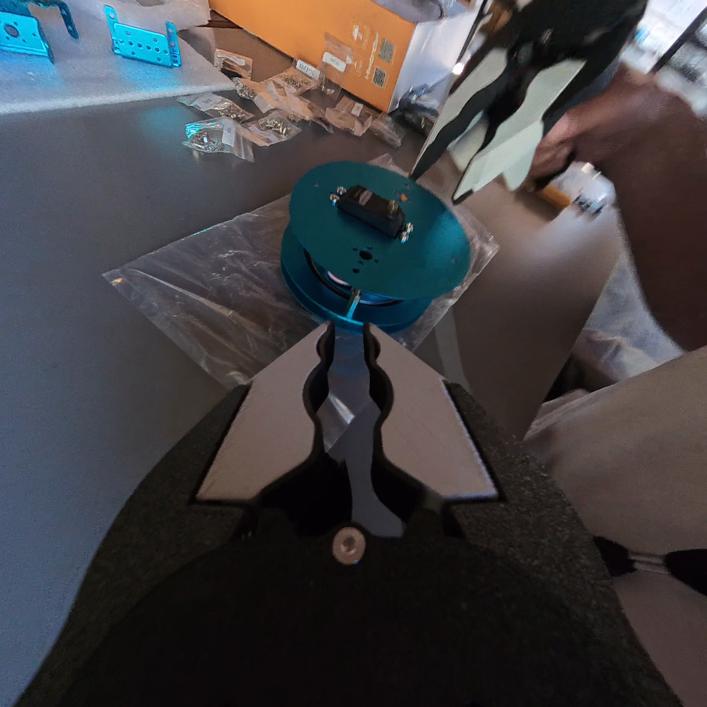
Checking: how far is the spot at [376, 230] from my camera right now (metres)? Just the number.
0.184

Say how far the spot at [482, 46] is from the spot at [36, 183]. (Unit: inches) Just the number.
13.3

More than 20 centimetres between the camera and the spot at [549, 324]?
Yes

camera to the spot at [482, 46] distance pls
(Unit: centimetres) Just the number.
22.9

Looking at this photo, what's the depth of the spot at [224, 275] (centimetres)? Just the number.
20.8

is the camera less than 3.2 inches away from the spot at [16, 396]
No

